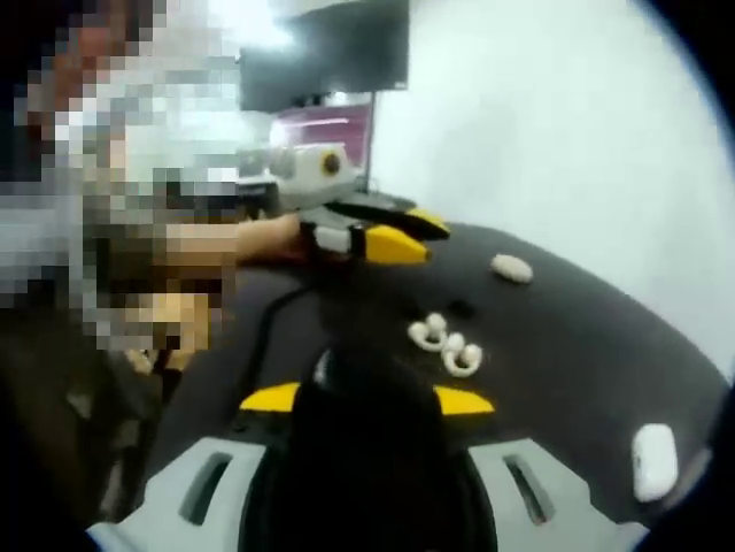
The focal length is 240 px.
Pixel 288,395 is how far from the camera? 0.093 m.
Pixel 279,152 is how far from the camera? 0.220 m.
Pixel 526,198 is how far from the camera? 0.576 m.
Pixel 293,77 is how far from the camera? 0.558 m.
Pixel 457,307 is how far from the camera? 0.220 m.
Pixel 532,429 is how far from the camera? 0.091 m.
